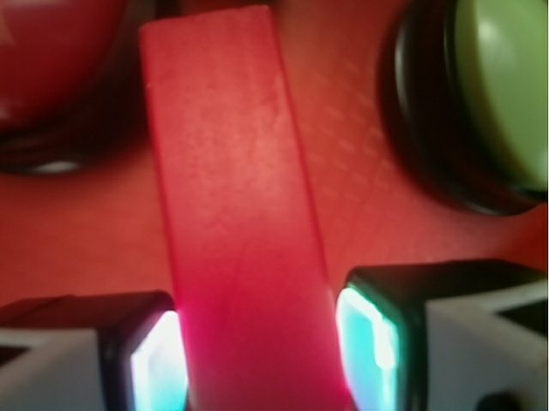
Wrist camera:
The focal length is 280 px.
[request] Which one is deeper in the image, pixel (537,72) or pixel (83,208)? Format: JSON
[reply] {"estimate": "pixel (83,208)"}
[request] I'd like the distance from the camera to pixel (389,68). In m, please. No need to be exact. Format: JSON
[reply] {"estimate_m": 0.10}
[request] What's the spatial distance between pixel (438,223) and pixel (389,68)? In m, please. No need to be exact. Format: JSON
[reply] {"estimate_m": 0.06}
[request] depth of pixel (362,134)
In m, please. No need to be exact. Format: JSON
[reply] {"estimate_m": 0.10}
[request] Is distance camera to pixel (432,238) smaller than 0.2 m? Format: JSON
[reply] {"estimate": true}
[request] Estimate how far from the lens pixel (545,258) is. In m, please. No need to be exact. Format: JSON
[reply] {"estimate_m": 0.11}
